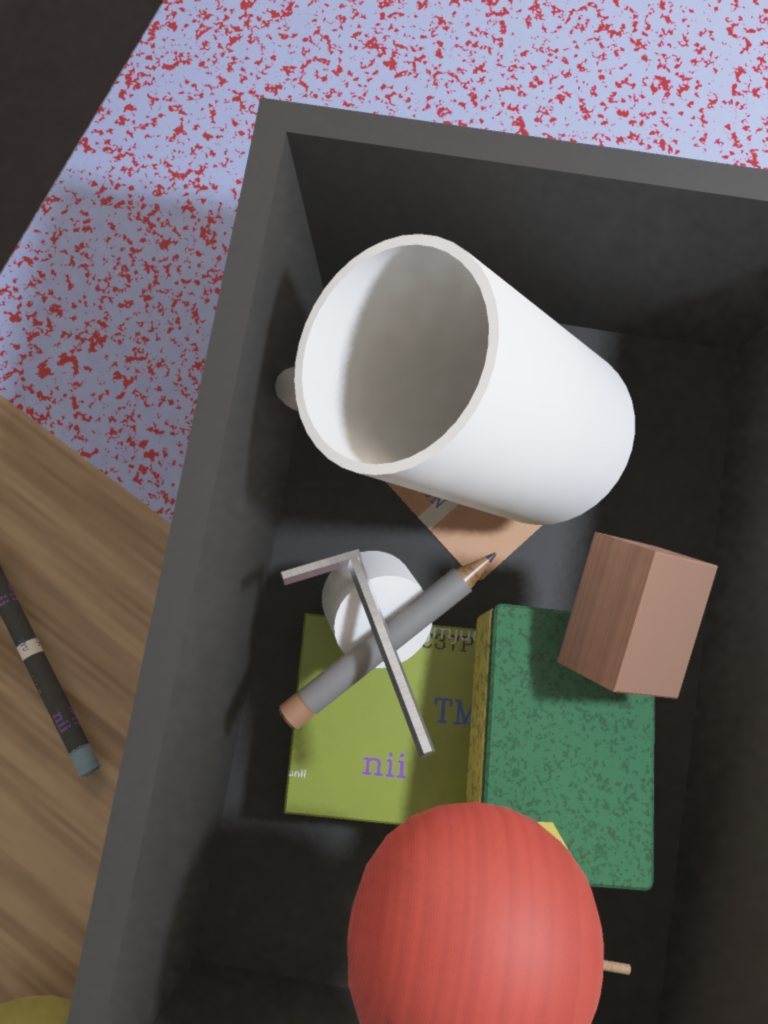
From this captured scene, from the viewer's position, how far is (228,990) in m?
0.316

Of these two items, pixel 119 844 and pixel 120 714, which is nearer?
pixel 119 844

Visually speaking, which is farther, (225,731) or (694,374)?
(694,374)

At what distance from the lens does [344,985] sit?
0.336m

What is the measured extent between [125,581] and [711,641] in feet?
0.789

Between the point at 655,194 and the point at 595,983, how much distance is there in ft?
0.718

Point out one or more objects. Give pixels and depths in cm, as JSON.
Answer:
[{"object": "mug", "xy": [425, 368], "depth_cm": 31.4}, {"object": "block", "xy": [636, 616], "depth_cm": 25.7}]

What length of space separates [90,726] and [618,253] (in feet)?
0.904

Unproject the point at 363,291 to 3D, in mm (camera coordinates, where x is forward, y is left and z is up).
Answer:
(269, 6, 69)

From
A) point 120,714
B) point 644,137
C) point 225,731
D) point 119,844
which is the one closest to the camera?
point 119,844

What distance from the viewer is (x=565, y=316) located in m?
0.365

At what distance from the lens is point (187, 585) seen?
243 mm

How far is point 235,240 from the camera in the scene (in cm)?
25.8

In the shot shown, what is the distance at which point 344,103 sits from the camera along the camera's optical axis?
1.296 feet

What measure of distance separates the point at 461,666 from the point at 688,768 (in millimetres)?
104

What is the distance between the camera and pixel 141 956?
25.4 cm

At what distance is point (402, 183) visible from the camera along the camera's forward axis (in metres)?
0.281

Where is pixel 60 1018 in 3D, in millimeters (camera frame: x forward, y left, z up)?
(302, 113, -177)
